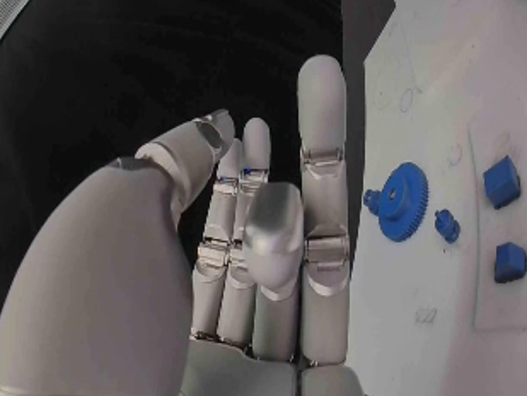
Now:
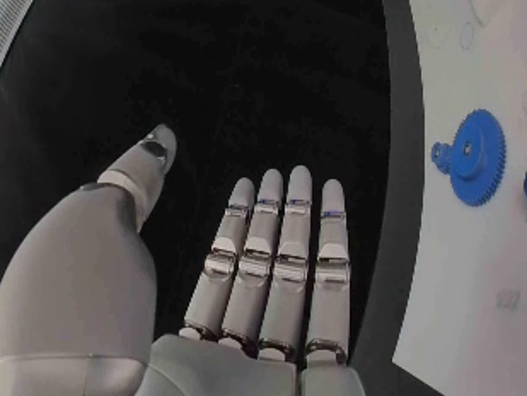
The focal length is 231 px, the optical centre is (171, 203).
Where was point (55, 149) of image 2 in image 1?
[29, 155]
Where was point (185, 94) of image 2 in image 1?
[157, 120]
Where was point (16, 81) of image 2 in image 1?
out of view
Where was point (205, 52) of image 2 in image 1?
[181, 83]
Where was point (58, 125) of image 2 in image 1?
[35, 132]
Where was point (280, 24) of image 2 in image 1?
[252, 66]
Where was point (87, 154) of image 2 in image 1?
[60, 164]
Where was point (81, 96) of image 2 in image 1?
[59, 107]
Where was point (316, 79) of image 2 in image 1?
[281, 119]
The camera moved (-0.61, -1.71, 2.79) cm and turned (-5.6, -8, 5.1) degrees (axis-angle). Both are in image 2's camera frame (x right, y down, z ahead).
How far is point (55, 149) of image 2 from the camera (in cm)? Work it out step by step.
Match in image 1: (29, 155)
Lens distortion: too large to triangulate
Depth by eye ≈ 72.3 cm
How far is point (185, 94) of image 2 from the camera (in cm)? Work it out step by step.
Match in image 1: (157, 120)
Lens distortion: too large to triangulate
Depth by eye ≈ 57.2 cm
